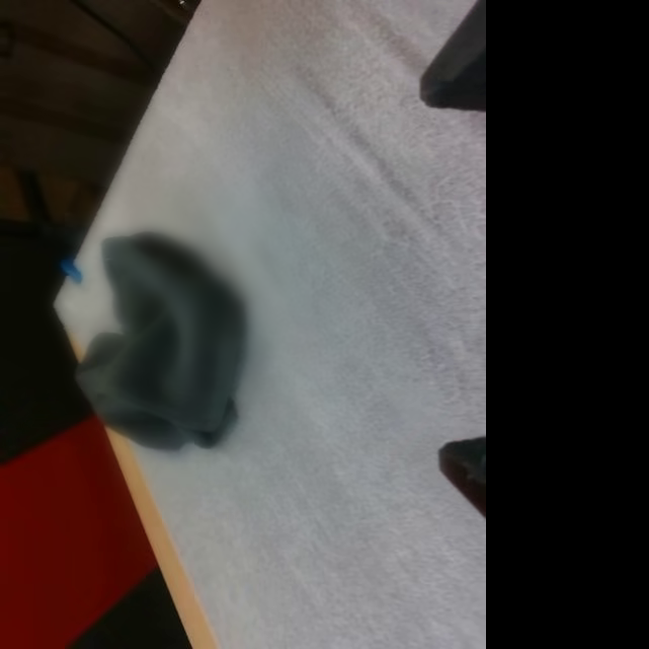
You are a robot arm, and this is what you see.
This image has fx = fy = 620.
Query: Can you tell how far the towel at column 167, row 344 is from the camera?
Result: approximately 58.9 centimeters
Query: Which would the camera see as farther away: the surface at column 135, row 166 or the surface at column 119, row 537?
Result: the surface at column 119, row 537
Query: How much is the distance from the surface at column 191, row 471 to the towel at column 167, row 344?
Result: approximately 12.8 centimeters
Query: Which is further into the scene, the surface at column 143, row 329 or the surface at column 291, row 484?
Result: the surface at column 143, row 329
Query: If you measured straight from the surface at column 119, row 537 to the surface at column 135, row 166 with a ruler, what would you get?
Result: approximately 53.5 centimeters
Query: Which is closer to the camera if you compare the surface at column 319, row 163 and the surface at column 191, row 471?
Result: the surface at column 319, row 163
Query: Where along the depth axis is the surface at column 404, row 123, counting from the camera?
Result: approximately 46.4 centimeters
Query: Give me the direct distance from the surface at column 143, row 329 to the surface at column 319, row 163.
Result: approximately 25.4 centimeters
